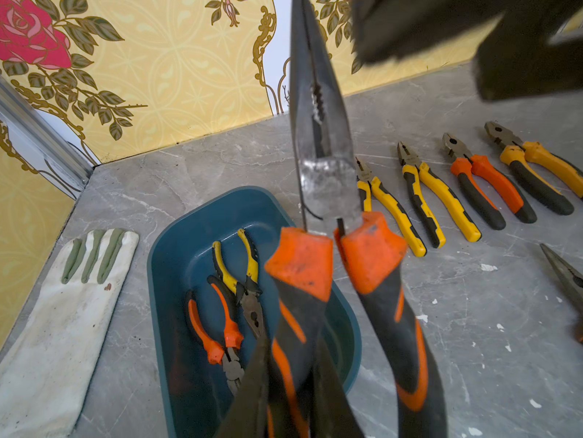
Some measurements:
Comparing how far point (x=207, y=327) and point (x=121, y=267) are from the camera, the farther is point (x=121, y=267).
The picture puts point (x=40, y=41) at a depth of 15.5 in.
From the lens, point (x=249, y=165) is about 17.7 in away.
Along the camera's viewing axis, point (x=111, y=223) is 16.8 in out.
